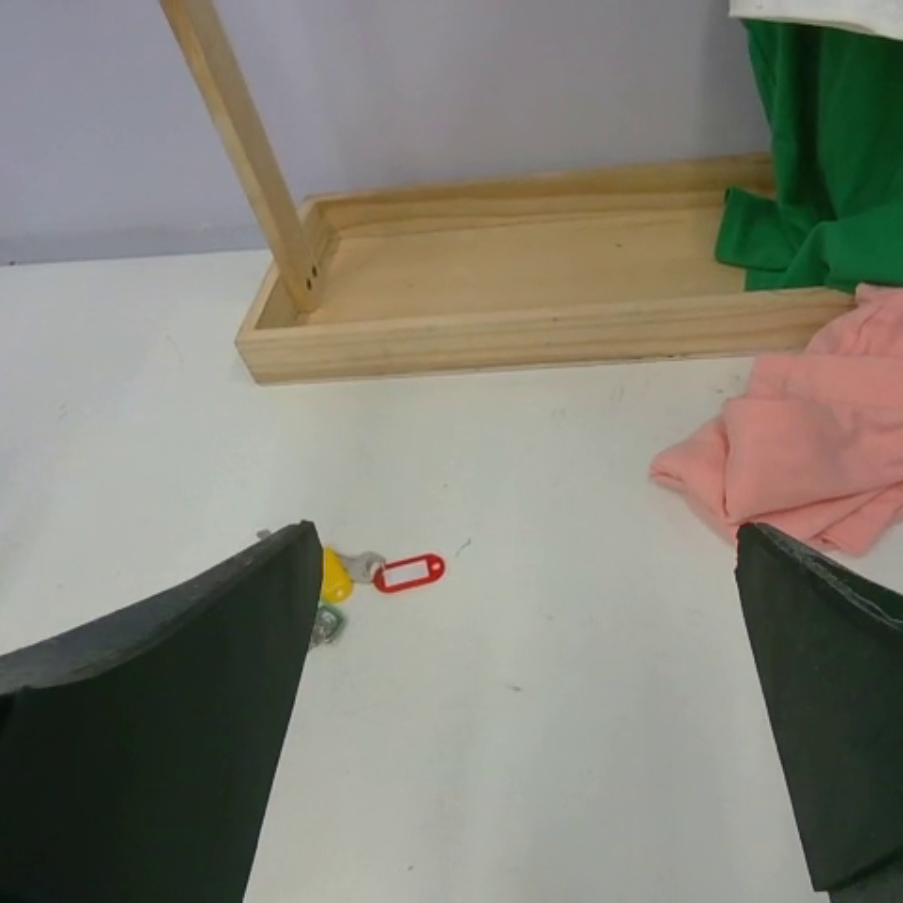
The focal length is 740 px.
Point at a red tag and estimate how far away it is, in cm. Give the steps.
Position in the image: (426, 569)
Endpoints: (374, 582), (445, 564)
Size in pixels = √((445 - 374)² + (582 - 564)²) = 73 px
Physical size ≈ 4.9 cm
Distance = focal length · physical size / size in pixels = 740 · 4.9 / 73 = 49.7 cm
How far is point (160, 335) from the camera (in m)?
0.72
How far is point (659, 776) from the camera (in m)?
0.39
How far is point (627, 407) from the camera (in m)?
0.57
